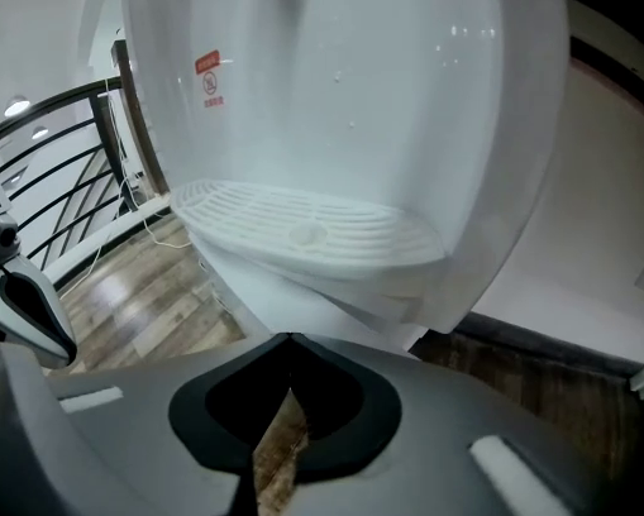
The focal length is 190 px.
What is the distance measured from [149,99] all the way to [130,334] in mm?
759

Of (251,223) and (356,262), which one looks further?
(251,223)

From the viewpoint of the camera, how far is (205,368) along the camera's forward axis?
0.195 feet

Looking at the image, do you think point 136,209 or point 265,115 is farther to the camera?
point 136,209

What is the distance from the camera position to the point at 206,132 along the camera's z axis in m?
0.129

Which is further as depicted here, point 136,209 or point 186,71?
point 136,209

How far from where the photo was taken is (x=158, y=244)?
2.772 ft

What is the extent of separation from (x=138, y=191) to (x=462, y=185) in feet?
5.558

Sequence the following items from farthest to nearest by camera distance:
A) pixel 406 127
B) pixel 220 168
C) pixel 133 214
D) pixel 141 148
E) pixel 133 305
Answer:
pixel 133 214, pixel 141 148, pixel 133 305, pixel 220 168, pixel 406 127

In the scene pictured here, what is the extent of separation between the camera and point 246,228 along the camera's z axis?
10.3 centimetres

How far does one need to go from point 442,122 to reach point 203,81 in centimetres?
17.2

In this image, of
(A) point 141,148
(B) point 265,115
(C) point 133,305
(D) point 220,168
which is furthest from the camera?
(A) point 141,148

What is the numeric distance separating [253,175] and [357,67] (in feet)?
0.349

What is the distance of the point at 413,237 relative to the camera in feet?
0.307

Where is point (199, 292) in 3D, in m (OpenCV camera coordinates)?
(-0.452, 0.141, 0.621)

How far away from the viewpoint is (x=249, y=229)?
0.102 meters

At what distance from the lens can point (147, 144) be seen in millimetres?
823

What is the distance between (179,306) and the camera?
0.568 metres

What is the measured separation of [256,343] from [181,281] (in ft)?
2.554

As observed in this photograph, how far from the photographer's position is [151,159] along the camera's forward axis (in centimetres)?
90.3

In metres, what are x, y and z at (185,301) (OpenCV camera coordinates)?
(-0.492, 0.173, 0.588)

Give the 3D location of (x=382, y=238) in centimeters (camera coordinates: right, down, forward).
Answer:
(3.1, -0.9, 9.5)

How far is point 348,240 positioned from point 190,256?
92.8cm
